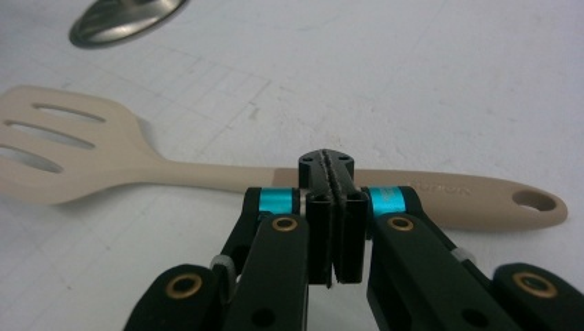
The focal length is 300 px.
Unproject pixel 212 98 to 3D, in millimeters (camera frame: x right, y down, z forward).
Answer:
(-56, -47, 214)

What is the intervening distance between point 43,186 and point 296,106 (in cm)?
14.7

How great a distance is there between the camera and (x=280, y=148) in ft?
0.568

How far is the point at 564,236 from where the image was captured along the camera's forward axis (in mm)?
117

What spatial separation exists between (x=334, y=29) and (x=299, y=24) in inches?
1.29

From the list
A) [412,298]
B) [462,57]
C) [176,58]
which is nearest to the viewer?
[412,298]

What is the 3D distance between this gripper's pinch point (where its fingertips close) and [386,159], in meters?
0.059

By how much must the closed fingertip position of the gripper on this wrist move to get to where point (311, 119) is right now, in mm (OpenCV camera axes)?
(3, -34, 70)

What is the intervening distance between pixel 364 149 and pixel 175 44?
21.1cm

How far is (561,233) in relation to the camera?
0.387 feet

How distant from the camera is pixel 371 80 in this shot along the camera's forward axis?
0.192m

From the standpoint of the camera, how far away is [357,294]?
4.74 inches

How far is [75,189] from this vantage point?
164 millimetres

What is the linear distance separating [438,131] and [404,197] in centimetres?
10.1

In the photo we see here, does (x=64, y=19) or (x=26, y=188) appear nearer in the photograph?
(x=26, y=188)

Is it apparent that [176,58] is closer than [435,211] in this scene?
No

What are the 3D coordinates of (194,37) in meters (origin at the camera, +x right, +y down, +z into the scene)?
(-0.089, -0.116, 0.273)

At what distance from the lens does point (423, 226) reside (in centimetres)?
6.4

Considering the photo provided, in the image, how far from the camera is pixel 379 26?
0.739 ft

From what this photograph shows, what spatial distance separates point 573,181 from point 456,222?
66 mm

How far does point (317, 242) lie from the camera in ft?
0.242

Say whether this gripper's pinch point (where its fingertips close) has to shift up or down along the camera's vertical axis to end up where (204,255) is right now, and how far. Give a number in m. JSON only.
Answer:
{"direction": "down", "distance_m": 0.037}

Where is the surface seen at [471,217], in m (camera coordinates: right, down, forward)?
(0.070, 0.020, 0.115)

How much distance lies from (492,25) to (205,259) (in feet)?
0.761

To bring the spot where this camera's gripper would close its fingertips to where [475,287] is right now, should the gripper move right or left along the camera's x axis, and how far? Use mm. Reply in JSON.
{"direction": "right", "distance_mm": 21}

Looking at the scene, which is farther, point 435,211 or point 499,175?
point 499,175

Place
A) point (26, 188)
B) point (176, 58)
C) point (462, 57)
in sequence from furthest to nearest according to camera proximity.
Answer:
point (176, 58) → point (462, 57) → point (26, 188)
